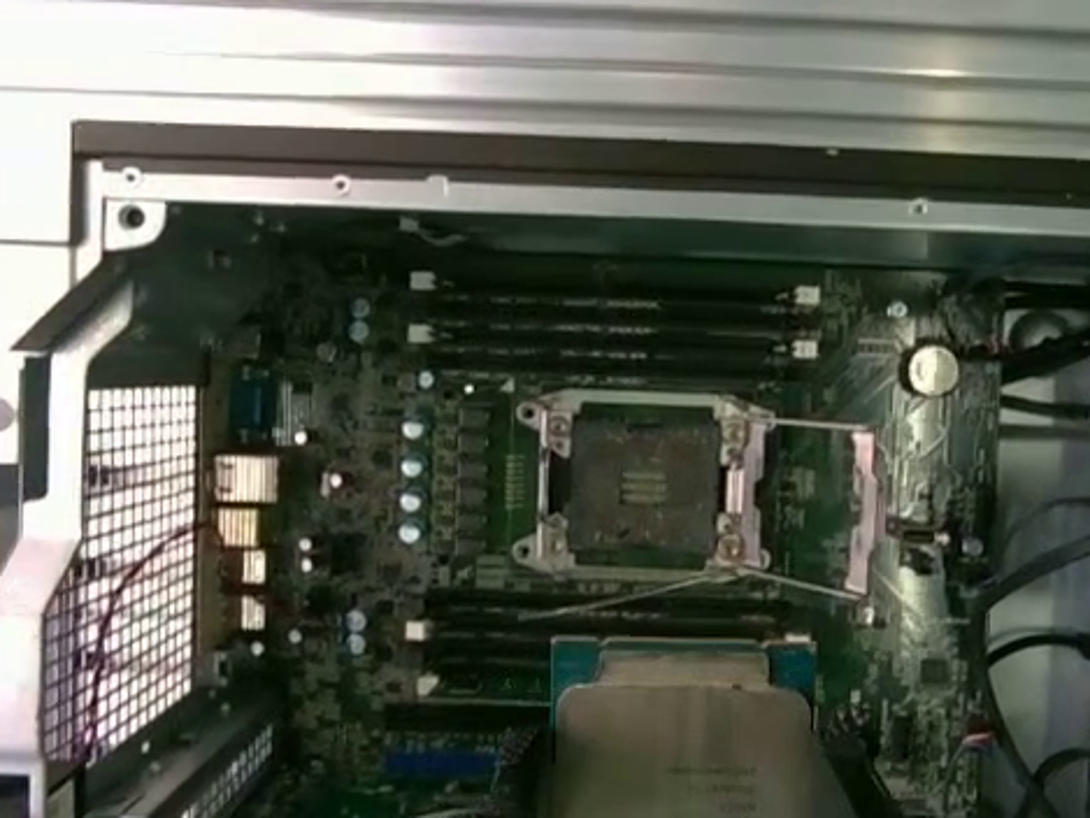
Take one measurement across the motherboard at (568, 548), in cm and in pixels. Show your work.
Real size ≈ 29.8 cm
Opposite edges: (224, 541), (986, 558)
Size in the image = √((986 − 224)² + (558 − 541)²) = 762 px
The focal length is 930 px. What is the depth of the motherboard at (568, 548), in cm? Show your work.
Depth = focal length × real size / size in the image = 930 × 29.8 / 762 = 36.4 cm
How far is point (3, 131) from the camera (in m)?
0.382
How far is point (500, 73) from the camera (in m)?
0.387
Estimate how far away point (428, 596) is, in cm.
36.8
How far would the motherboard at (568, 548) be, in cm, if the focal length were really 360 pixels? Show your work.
Depth = focal length × real size / size in the image = 360 × 29.8 / 762 = 14.1 cm
